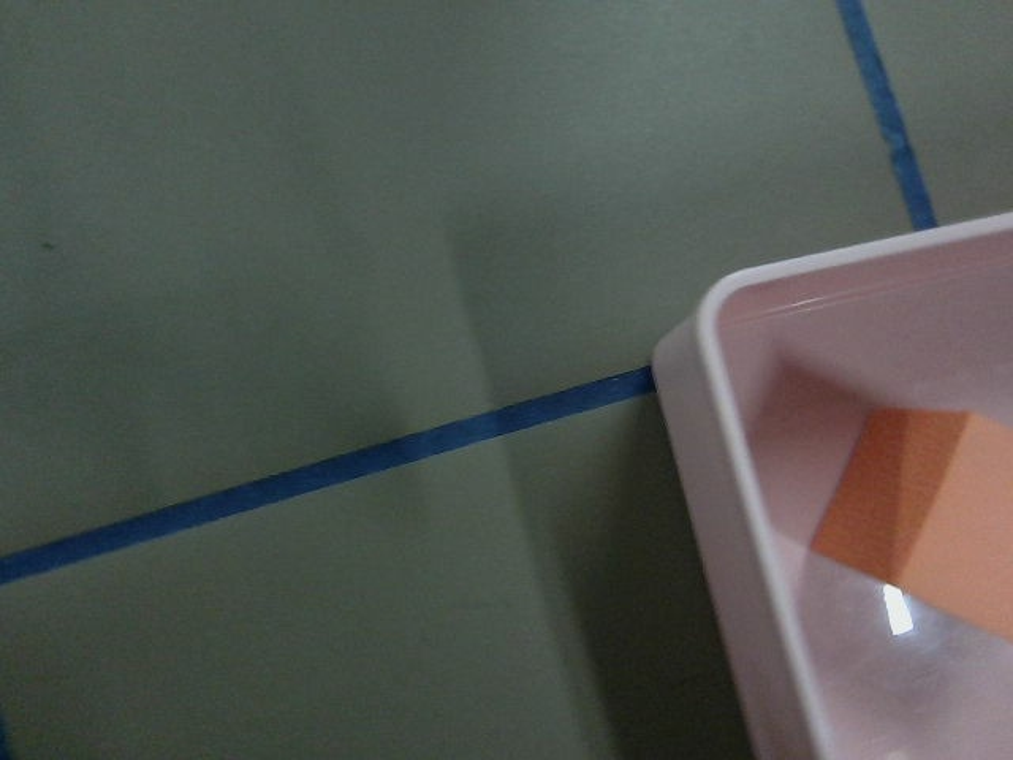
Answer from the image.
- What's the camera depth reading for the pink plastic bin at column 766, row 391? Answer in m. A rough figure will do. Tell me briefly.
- Close to 0.28 metres.
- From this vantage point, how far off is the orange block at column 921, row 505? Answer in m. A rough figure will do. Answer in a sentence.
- It's roughly 0.23 metres from the lens.
